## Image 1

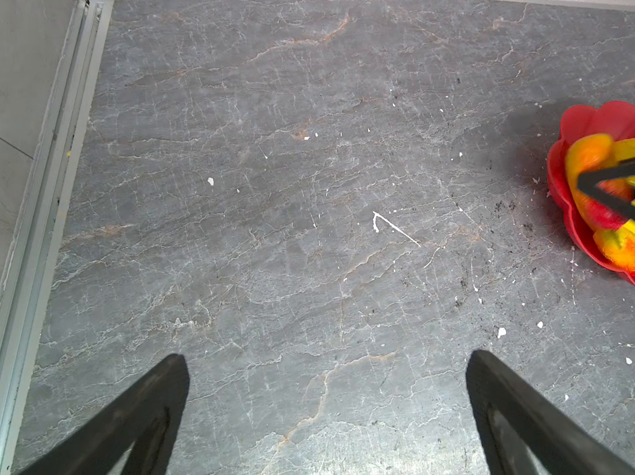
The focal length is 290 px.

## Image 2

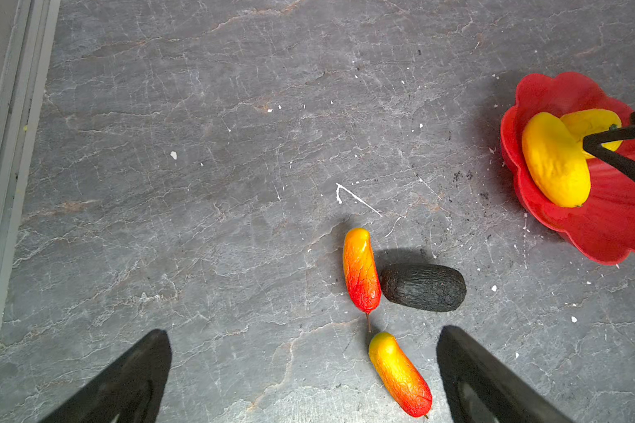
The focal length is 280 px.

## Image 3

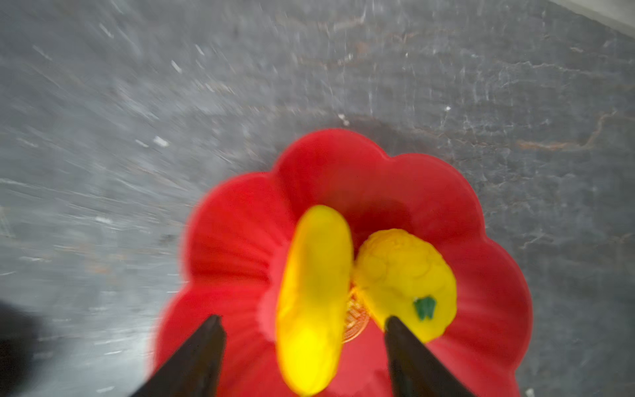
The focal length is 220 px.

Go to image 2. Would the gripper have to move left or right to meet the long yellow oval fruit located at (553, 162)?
Right.

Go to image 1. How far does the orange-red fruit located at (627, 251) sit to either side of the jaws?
Right: 34.8 centimetres.

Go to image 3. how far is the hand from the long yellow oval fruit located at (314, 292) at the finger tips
Roughly 4.2 centimetres.

